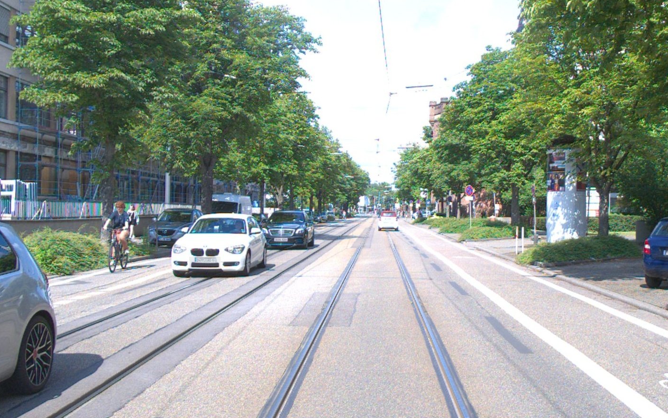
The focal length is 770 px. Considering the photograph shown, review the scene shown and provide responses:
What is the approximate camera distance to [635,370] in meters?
7.47

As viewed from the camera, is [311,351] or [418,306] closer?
[311,351]

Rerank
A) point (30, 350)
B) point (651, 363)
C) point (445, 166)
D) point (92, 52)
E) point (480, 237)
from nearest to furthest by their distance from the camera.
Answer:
point (30, 350)
point (651, 363)
point (92, 52)
point (480, 237)
point (445, 166)

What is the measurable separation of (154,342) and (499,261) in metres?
17.8

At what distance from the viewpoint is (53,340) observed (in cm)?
679

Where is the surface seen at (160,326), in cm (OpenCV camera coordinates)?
(-228, 147, 1022)

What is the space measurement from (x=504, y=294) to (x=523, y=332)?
4.81m

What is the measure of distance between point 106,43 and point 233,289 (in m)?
10.6

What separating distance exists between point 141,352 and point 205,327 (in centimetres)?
188

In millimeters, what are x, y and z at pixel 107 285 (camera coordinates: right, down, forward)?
(-4771, 1544, 16485)

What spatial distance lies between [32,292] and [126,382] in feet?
3.75

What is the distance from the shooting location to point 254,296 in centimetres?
1374

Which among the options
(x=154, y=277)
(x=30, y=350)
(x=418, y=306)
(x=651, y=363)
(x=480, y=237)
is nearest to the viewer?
(x=30, y=350)

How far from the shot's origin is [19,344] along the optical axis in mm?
6129

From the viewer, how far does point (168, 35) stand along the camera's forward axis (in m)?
25.6

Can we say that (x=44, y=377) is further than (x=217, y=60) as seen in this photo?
No

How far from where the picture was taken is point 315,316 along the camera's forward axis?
11197 mm

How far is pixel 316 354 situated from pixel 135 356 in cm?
191

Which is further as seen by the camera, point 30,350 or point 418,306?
point 418,306

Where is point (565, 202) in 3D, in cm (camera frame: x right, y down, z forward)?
(901, -22, 2935)

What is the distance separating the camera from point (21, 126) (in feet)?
156

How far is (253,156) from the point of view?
4934 centimetres

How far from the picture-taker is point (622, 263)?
23.3 m
